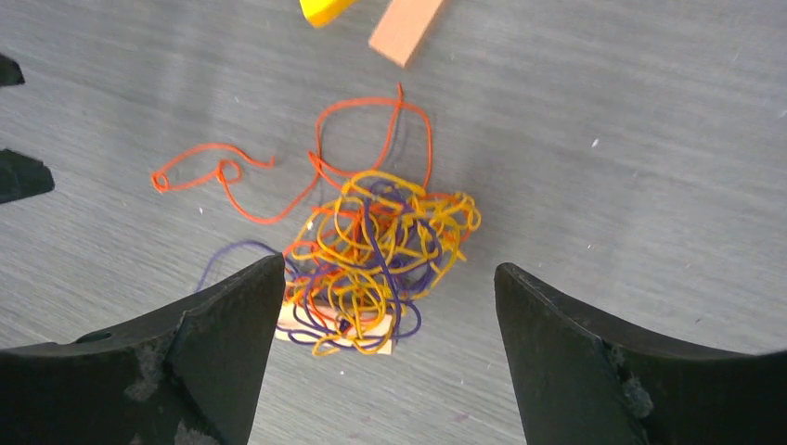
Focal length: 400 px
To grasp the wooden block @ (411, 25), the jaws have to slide right.
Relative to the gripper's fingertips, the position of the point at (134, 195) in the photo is higher.
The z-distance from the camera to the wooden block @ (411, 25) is 22.2 centimeters.
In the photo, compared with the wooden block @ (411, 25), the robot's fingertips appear lower.
